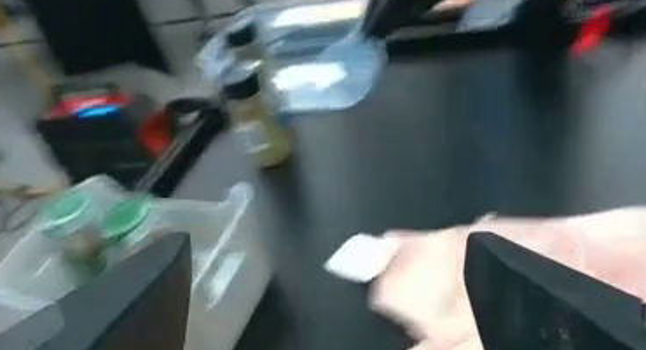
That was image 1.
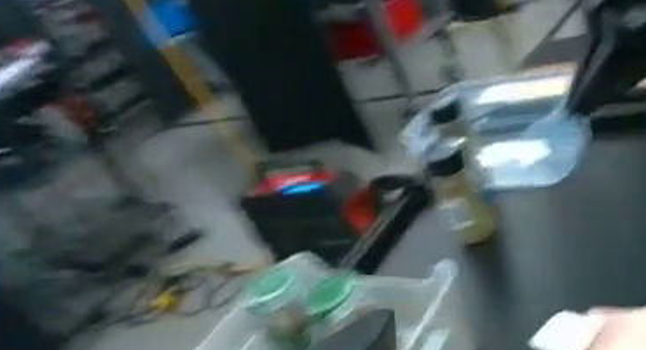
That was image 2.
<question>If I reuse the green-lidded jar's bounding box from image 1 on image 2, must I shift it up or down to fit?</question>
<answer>Down</answer>
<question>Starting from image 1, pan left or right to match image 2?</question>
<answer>Left</answer>
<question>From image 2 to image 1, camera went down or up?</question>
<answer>Down</answer>
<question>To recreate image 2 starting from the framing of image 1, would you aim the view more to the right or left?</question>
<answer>Left</answer>
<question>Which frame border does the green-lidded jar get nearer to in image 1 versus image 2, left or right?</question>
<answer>Left</answer>
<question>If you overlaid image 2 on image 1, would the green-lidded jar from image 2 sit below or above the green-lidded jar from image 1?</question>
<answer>Below</answer>
